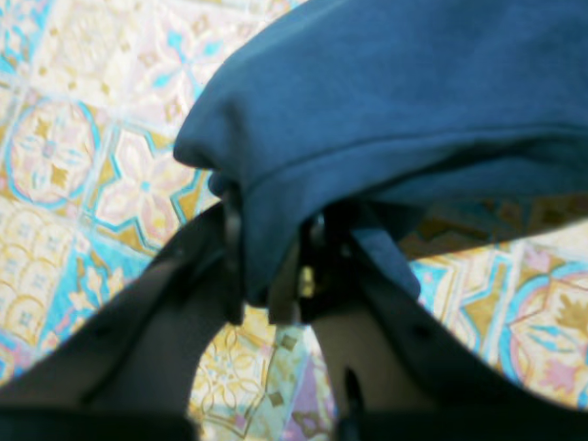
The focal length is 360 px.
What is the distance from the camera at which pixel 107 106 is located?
0.247 m

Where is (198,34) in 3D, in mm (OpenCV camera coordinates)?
(-66, -128, 240)

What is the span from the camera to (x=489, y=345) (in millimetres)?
186

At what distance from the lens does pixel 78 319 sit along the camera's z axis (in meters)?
0.232

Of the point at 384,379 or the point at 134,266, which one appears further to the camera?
the point at 134,266

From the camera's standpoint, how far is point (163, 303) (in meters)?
0.069

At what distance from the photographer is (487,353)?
7.32 inches

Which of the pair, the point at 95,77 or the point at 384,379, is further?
the point at 95,77

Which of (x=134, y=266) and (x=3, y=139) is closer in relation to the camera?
(x=134, y=266)

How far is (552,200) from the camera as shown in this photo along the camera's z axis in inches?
7.41

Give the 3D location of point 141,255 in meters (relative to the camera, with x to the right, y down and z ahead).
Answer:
(-0.101, 0.023, 0.229)

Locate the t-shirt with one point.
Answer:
(436,97)

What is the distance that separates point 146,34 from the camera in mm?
247

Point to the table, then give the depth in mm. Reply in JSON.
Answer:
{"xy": [10, 143], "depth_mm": 261}

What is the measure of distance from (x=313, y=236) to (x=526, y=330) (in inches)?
6.01

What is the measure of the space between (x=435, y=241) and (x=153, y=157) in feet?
0.604

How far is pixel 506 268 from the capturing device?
189 millimetres

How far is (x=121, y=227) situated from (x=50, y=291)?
0.232 feet

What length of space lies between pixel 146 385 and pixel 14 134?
292mm
